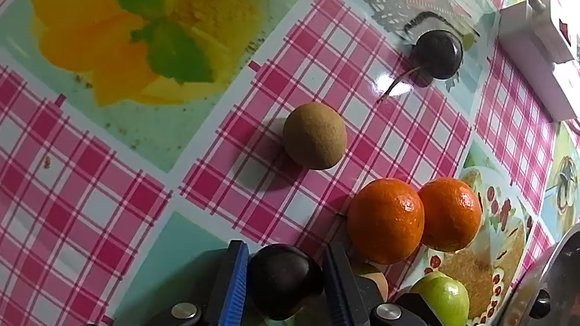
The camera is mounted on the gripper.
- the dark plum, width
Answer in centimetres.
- ~2.7cm.
